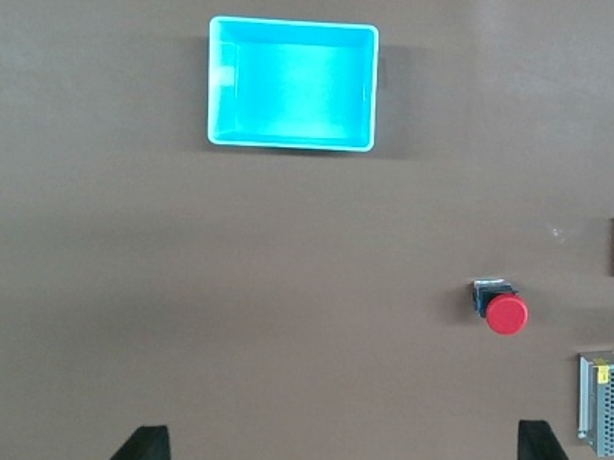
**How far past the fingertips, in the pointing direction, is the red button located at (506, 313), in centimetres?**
36.7 cm

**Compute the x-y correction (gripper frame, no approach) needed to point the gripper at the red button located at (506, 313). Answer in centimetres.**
12.1 cm to the right, 6.0 cm down

